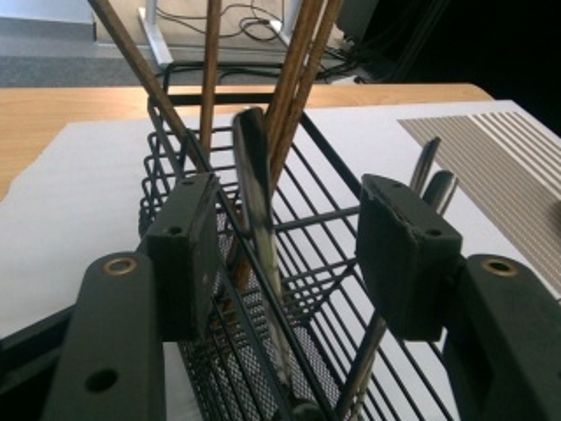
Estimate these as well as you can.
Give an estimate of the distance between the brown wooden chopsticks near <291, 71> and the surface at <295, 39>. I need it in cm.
I get 1.6 centimeters.
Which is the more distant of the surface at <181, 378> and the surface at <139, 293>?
The surface at <181, 378> is more distant.
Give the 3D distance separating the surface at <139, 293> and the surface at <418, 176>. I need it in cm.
Best guess: 11.0 centimeters.
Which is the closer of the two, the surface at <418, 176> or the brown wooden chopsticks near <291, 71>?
Should be the surface at <418, 176>.
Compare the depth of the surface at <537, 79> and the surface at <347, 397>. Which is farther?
The surface at <537, 79> is more distant.
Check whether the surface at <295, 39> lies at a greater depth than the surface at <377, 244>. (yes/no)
yes
